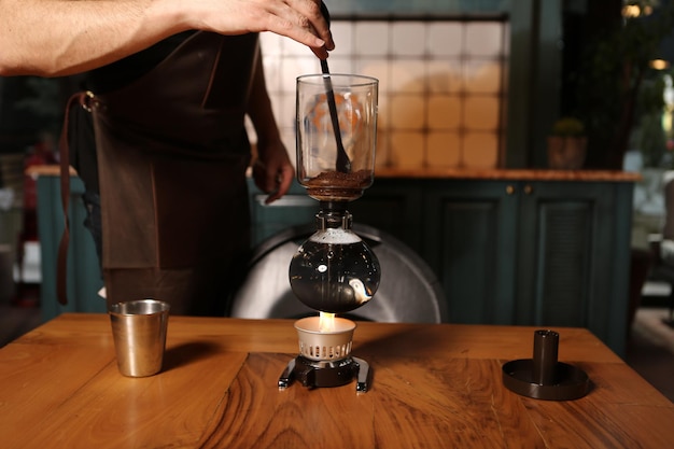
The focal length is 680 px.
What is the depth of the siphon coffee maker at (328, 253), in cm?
83.2
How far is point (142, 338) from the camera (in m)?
0.812
